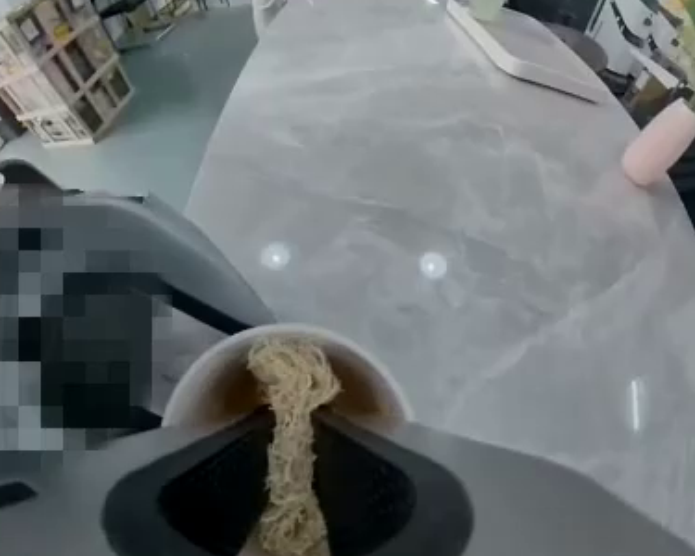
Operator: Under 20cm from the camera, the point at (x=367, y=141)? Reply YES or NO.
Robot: NO
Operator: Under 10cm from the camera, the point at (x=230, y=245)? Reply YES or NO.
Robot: NO
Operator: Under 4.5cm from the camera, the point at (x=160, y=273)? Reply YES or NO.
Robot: NO
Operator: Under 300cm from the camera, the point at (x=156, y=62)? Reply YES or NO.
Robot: YES
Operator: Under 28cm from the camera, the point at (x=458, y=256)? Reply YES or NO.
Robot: YES
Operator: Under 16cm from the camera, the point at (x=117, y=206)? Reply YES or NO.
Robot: YES
